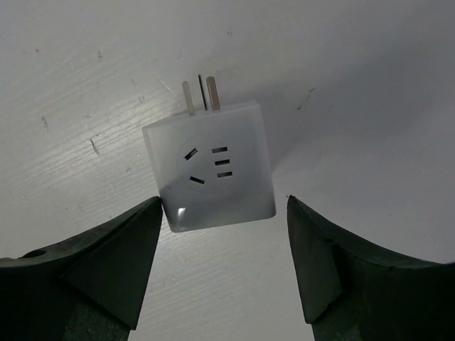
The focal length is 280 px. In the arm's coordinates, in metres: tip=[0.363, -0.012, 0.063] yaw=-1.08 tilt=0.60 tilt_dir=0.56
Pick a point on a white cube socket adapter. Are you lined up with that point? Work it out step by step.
White cube socket adapter: at (209, 155)
Where the gripper would land, going straight down: (223, 203)
Gap right in the picture ≈ -0.006 m
Gap up in the picture ≈ 0.028 m
Picture right, in the arm's axes = (cos(yaw), sin(yaw)) = (cos(-1.08), sin(-1.08)) = (0.471, -0.882)
Picture up, in the arm's axes = (-sin(yaw), cos(yaw)) = (0.882, 0.471)
Move = gap right × picture right + gap up × picture up = -0.006 × (0.471, -0.882) + 0.028 × (0.882, 0.471) = (0.022, 0.018) m
New position = tip + move = (0.363, -0.012) + (0.022, 0.018) = (0.385, 0.006) m
Distance to move = √(0.022² + 0.018²) = 0.028 m
Lined up (within 0.02 m)? 0.028 ≥ 0.02, so no
